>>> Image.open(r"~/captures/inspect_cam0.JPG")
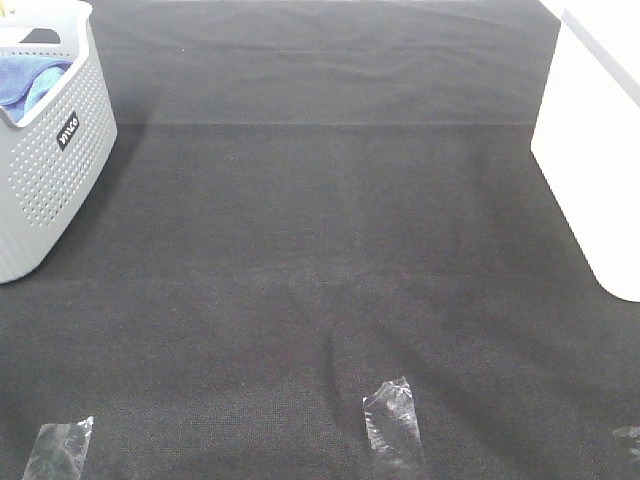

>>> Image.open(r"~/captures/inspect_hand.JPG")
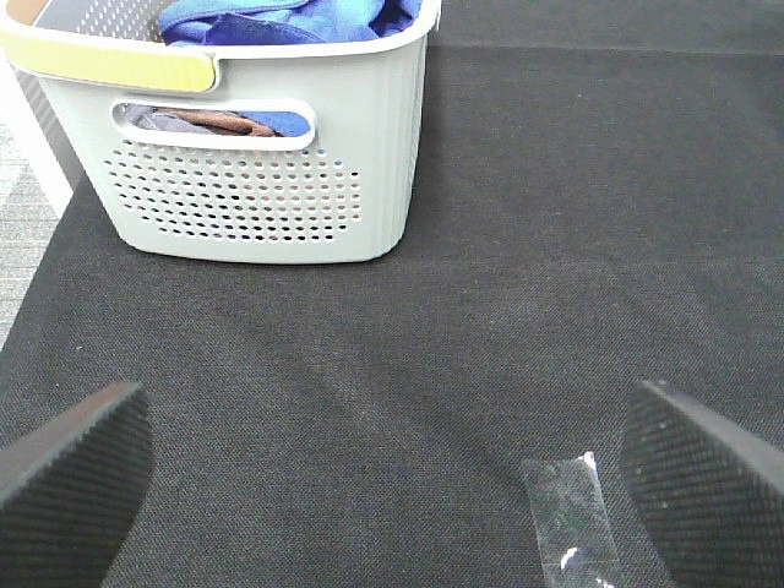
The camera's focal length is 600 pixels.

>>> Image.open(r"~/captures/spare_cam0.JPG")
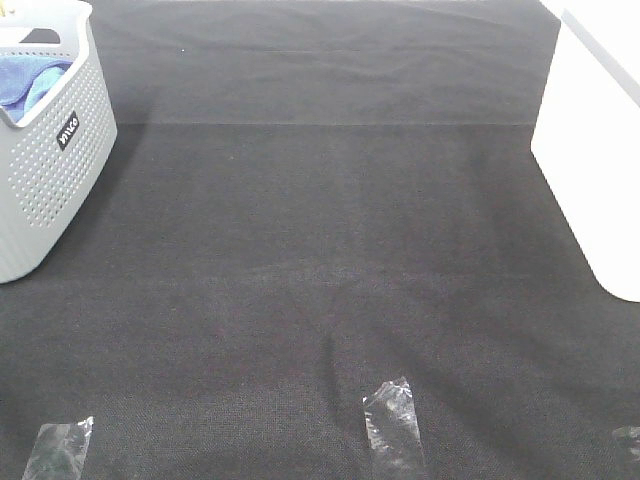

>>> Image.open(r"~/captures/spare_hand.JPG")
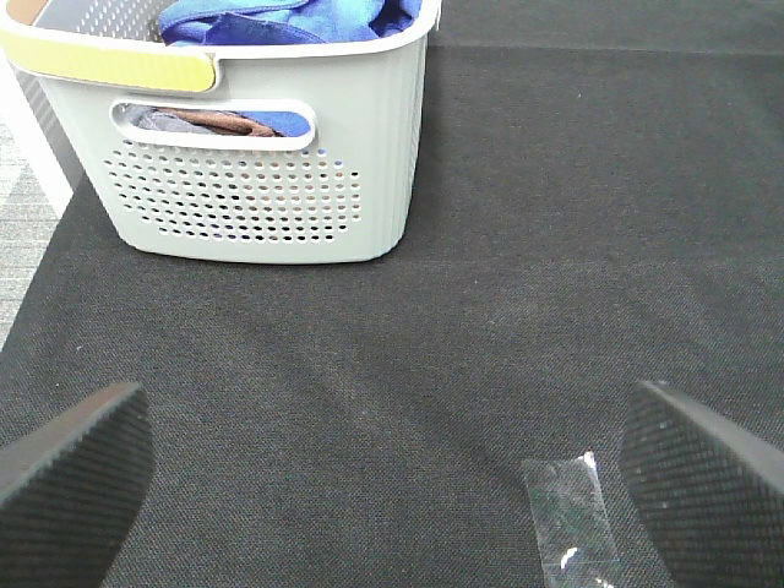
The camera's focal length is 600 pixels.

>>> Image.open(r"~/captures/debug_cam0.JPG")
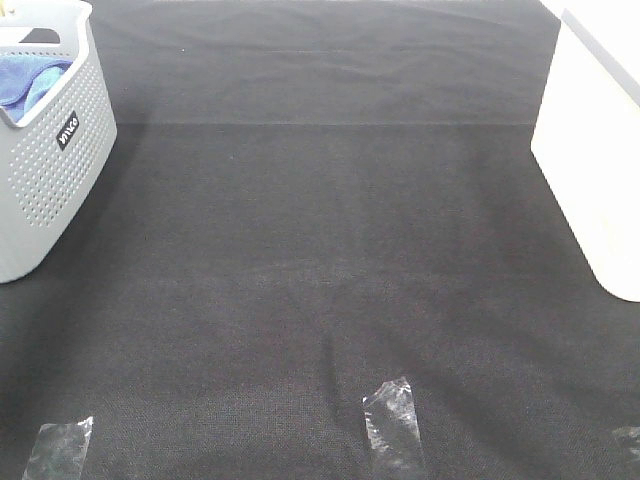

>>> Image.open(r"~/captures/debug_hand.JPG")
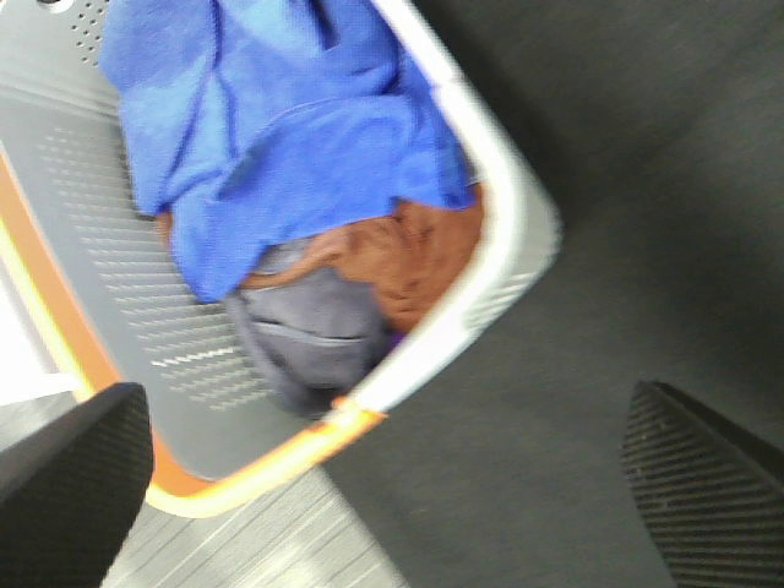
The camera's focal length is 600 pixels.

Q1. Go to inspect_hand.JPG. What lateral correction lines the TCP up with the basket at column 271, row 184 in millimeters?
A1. 74 millimeters to the left.

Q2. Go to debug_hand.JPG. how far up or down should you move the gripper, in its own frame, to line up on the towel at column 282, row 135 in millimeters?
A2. 11 millimeters up.

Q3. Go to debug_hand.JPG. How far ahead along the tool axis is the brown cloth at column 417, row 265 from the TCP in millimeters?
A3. About 268 millimeters.

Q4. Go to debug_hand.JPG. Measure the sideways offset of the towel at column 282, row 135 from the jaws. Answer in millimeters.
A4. 67 millimeters to the left.

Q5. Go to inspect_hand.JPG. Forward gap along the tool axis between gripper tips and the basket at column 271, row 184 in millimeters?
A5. About 295 millimeters.

